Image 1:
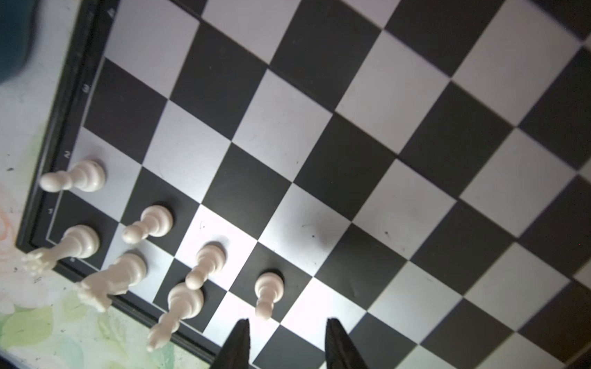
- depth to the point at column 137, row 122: 11.6 cm
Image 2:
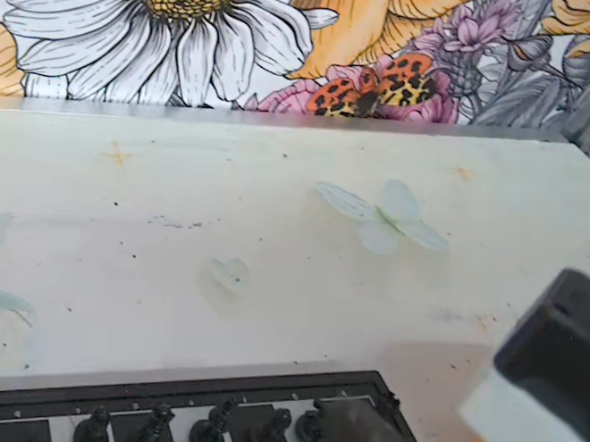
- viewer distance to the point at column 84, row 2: 50.3 cm
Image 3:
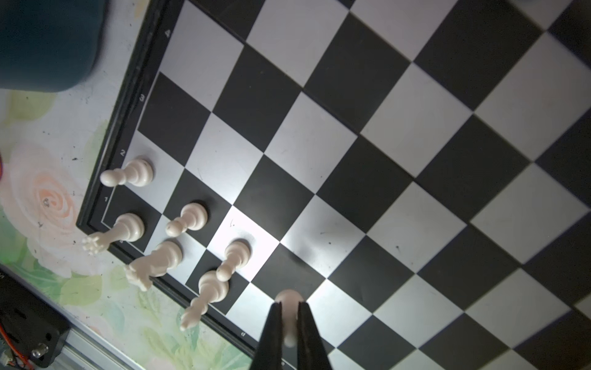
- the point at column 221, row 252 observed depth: 13.4 cm
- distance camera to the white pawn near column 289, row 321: 8.8 cm
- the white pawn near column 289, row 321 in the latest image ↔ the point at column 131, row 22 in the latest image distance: 18.4 cm
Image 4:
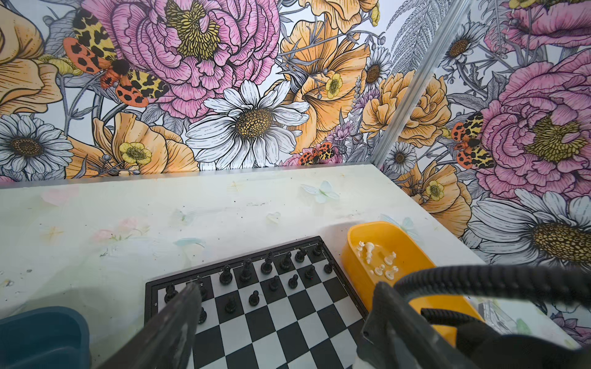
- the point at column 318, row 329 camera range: 31.1 cm
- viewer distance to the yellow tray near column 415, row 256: 43.9 cm
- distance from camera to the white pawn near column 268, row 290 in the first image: 11.7 cm
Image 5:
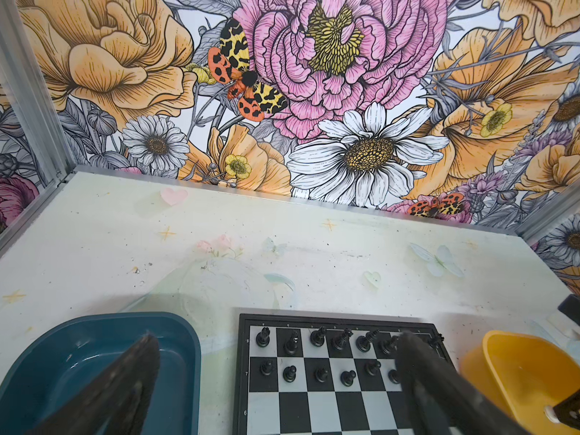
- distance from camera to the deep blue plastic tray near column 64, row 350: 25.4 cm
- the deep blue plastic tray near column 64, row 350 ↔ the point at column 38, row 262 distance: 16.7 cm
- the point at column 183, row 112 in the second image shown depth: 63.2 cm
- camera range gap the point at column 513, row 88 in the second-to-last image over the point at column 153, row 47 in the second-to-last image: 14.8 cm
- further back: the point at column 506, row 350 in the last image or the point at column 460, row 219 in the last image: the point at column 460, row 219 in the last image
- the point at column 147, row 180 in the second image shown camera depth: 52.9 cm
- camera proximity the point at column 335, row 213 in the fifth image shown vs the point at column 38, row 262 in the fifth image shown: the point at column 38, row 262 in the fifth image shown
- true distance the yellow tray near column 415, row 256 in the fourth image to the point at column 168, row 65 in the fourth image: 62.8 cm
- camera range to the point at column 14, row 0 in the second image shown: 47.0 cm
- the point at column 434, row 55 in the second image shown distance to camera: 74.6 cm
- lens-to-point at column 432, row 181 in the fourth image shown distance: 73.0 cm
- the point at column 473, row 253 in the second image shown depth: 65.8 cm
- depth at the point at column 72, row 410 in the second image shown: 35.2 cm
